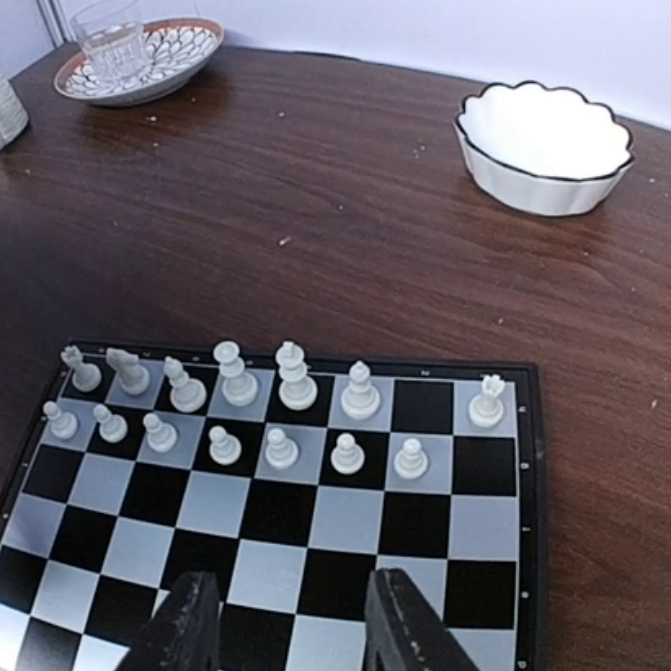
<question>On which side, left or right, of the fingers is the board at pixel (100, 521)? Answer in JSON.</question>
<answer>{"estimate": "left"}</answer>
<question>Is the cream bowl at pixel (546, 149) left or right of the robot hand? Answer in JSON.</question>
<answer>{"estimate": "right"}</answer>
<question>With 30 cm more along my pointing direction, would I still be short of the board? Answer in JSON.</question>
<answer>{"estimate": false}</answer>
<question>How far to go forward till I'm level with the cream bowl at pixel (546, 149) (cm)? Answer in JSON.</question>
<answer>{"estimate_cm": 35.8}</answer>
<question>Looking through the gripper camera, what's the vertical distance between the gripper's aim line and the cream bowl at pixel (546, 149) (cm)? Answer in JSON. Positive means down.</question>
<answer>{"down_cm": -3.7}</answer>
